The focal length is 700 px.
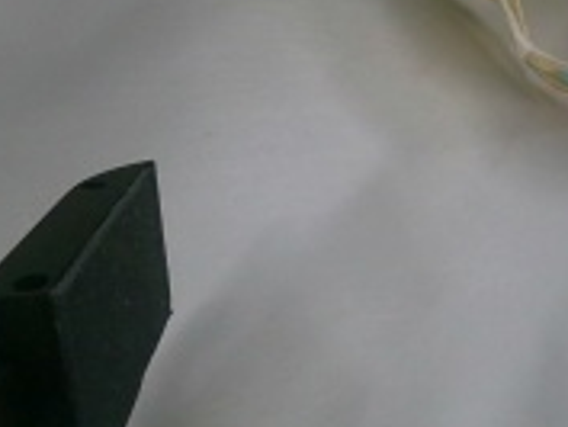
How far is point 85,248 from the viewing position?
8.0 centimetres

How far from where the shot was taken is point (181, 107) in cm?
16.1

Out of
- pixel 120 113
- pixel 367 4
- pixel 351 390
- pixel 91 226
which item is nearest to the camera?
pixel 91 226

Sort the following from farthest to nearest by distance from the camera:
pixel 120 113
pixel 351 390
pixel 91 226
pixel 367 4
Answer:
pixel 367 4
pixel 120 113
pixel 351 390
pixel 91 226

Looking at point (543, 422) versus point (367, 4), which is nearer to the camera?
point (543, 422)

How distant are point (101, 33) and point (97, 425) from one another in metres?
0.112

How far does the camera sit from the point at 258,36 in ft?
0.570

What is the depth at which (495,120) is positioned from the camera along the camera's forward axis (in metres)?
0.172

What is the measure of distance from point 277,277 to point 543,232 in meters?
0.064

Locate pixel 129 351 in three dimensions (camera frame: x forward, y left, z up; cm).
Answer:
(9.2, 2.0, -1.8)

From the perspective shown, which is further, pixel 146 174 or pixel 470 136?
pixel 470 136

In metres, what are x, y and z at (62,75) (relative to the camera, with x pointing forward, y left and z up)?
(0.161, 0.049, 0.031)

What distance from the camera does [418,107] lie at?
170 millimetres

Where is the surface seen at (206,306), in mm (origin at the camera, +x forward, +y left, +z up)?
(139, 15, -19)

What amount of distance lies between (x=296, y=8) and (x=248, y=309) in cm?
8.3

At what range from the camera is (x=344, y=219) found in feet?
0.501

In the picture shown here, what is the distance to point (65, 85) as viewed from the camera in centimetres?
16.0

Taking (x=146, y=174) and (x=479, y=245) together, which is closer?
(x=146, y=174)

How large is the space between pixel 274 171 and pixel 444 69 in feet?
0.182

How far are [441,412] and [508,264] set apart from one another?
38 millimetres

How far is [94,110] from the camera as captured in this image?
15.7cm

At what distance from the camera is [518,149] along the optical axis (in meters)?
0.169

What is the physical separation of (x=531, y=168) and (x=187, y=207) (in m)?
0.083
